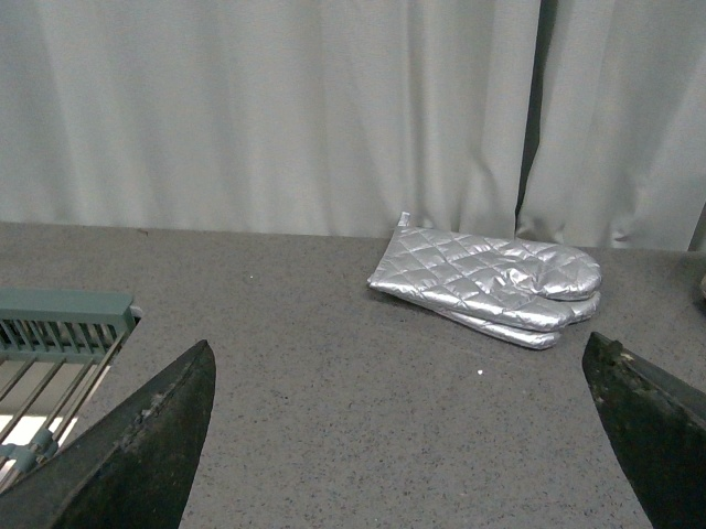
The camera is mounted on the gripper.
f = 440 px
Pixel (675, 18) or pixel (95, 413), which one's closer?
pixel (95, 413)

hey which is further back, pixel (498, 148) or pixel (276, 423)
pixel (498, 148)

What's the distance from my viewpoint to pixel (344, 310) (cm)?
~51.4 centimeters

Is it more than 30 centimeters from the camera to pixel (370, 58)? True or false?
true

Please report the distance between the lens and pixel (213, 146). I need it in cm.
~59.0 centimeters

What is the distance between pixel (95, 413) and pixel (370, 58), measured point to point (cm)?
~47.2 centimeters

